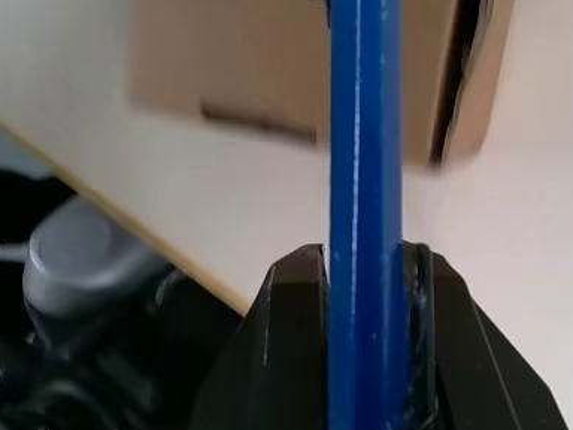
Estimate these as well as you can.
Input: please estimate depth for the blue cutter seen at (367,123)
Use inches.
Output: 2.6 inches
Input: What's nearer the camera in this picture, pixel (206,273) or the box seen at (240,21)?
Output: The box seen at (240,21)
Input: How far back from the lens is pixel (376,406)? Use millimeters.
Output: 60 millimeters
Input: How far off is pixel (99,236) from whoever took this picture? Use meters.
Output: 0.413 meters
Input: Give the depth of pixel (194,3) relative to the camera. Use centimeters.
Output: 15.5 centimeters
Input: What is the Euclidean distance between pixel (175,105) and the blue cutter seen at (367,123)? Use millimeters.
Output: 108 millimeters
